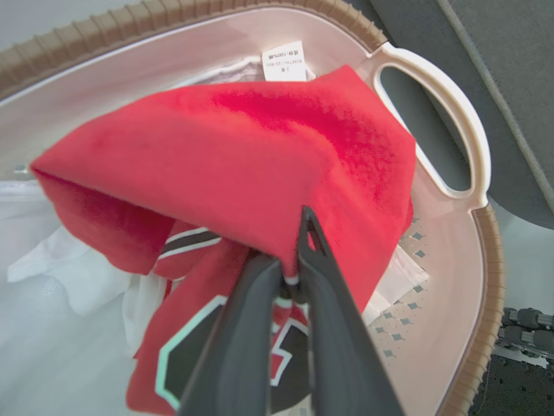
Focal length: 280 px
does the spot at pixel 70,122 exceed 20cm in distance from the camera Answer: No.
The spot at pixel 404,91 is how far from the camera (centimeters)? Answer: Around 36.1cm.
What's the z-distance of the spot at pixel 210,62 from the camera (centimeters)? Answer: Around 15.0cm.
